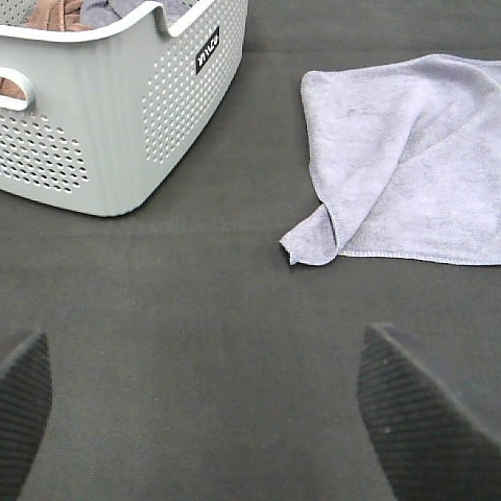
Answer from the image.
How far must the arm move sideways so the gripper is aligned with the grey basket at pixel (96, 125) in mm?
Left: 78 millimetres
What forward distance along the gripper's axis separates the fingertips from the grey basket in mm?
Roughly 297 millimetres
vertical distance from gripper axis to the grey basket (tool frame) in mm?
Up: 5 millimetres
